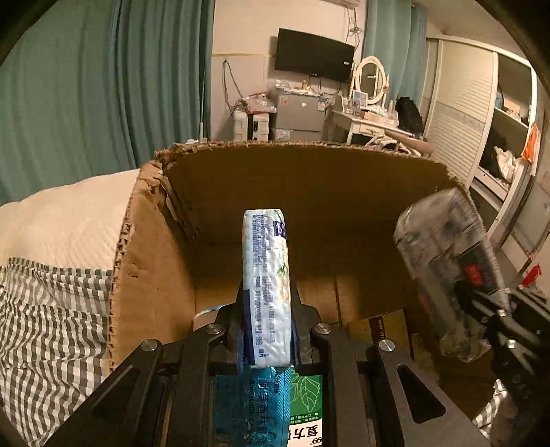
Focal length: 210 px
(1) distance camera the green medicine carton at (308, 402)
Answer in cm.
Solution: roughly 10.2 cm
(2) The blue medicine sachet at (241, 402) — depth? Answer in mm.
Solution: roughly 91 mm
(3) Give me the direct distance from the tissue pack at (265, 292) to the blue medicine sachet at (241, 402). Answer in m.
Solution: roughly 0.076 m
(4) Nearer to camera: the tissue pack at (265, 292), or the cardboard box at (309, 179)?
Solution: the tissue pack
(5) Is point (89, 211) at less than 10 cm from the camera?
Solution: no
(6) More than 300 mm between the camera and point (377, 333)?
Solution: no
